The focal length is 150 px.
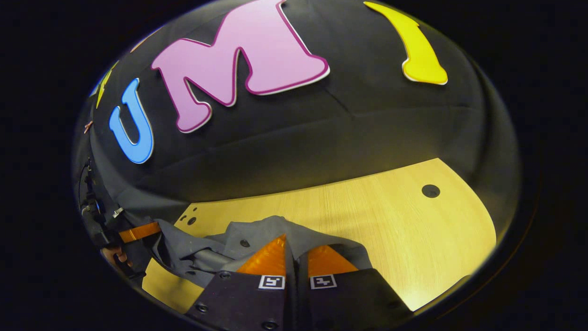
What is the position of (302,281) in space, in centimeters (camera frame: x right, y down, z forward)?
(0.6, 7.7, 6.4)

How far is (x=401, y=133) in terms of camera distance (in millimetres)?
295

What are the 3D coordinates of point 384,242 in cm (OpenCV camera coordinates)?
(17.7, 16.8, 21.9)

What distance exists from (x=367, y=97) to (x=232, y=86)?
257mm

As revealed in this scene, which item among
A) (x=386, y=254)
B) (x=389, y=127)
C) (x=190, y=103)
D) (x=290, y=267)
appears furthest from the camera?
(x=389, y=127)

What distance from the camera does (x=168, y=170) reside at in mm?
387

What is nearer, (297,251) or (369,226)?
(297,251)

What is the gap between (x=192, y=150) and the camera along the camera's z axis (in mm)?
335

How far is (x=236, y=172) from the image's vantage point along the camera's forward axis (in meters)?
0.402

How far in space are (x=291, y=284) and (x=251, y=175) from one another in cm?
37.4

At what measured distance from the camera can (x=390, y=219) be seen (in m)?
0.261

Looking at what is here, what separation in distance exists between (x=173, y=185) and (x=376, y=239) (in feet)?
2.228

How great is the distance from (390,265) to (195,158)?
1.742ft

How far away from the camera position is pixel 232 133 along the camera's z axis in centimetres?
30.4

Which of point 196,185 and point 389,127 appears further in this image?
point 196,185

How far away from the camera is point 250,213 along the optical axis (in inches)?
17.44

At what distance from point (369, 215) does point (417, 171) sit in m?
0.234

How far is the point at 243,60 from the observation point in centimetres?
19.6

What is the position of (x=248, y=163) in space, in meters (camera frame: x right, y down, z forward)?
(-0.115, -0.007, 0.374)

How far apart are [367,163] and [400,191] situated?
127 millimetres

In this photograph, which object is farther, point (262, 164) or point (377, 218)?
point (262, 164)

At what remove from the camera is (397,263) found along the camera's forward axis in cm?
16.3

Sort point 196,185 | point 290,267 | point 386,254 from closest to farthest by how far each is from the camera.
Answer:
point 290,267
point 386,254
point 196,185
